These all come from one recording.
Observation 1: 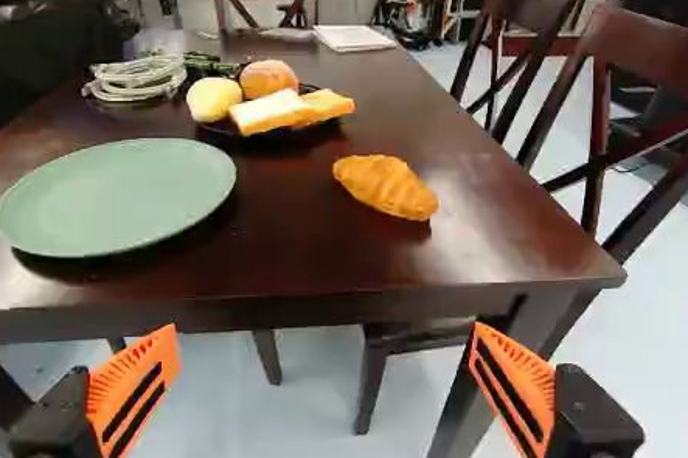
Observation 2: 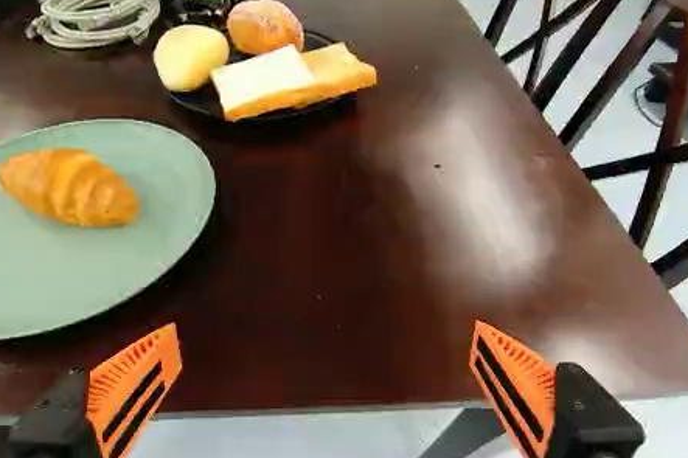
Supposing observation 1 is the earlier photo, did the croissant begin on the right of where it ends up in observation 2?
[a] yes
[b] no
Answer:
[a]
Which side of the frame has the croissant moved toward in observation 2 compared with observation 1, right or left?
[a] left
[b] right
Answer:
[a]
